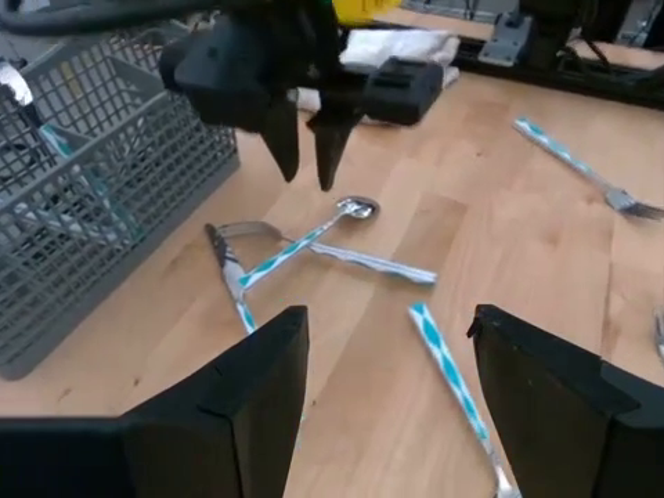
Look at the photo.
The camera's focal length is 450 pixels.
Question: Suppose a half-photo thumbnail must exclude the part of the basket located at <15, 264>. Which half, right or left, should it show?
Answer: Right

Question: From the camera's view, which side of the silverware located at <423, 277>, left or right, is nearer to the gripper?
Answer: Left

